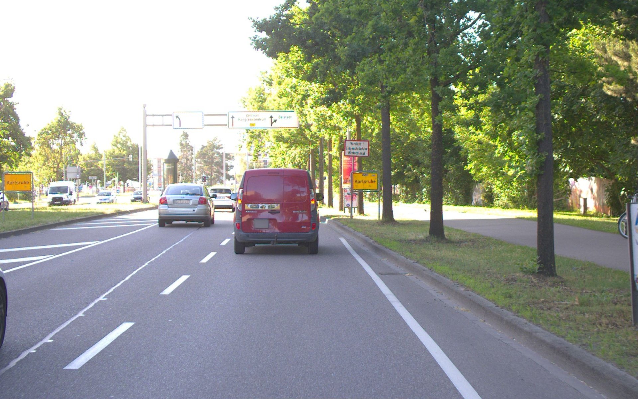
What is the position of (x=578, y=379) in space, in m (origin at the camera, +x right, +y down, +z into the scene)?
(2.03, 1.42, 8.83)

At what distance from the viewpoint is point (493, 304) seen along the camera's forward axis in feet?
41.8

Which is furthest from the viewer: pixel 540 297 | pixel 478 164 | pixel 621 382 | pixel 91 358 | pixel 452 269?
pixel 478 164

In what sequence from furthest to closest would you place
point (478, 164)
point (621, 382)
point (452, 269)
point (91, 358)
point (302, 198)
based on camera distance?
point (478, 164) > point (302, 198) > point (452, 269) > point (91, 358) > point (621, 382)

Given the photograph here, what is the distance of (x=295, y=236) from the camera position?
22.5 m

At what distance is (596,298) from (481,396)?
530 centimetres

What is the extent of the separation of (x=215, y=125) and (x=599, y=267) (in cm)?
6293

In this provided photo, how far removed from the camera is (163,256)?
73.0 feet

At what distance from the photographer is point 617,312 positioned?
11815mm

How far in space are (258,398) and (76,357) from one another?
234 cm

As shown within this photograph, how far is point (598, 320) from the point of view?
11189mm

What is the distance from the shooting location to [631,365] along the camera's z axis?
8.54 meters

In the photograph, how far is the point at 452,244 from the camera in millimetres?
24035

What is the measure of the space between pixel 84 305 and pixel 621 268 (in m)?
8.43

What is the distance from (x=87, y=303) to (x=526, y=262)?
315 inches

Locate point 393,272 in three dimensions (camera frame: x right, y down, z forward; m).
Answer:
(1.25, 1.26, 18.72)

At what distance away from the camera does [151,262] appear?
793 inches

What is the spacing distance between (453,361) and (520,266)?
28.4 ft

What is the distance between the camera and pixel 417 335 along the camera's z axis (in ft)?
37.1

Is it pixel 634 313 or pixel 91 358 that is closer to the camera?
pixel 91 358

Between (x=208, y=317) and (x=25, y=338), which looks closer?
(x=25, y=338)

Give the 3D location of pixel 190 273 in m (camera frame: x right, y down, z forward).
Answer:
(-1.99, 1.23, 17.98)

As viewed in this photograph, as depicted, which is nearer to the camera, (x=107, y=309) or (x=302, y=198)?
(x=107, y=309)
